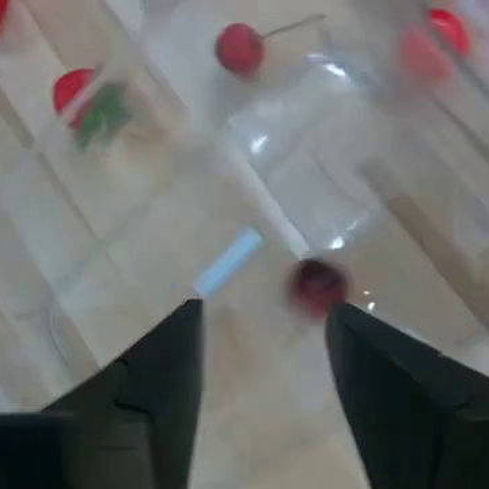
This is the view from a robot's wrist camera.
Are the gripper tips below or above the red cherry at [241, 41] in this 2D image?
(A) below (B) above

(A)

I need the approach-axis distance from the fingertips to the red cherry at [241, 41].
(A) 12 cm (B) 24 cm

(A)

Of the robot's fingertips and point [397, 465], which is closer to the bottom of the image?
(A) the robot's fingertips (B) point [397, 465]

(B)

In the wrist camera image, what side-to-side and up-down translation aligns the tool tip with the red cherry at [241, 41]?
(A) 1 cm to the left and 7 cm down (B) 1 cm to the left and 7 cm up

(B)

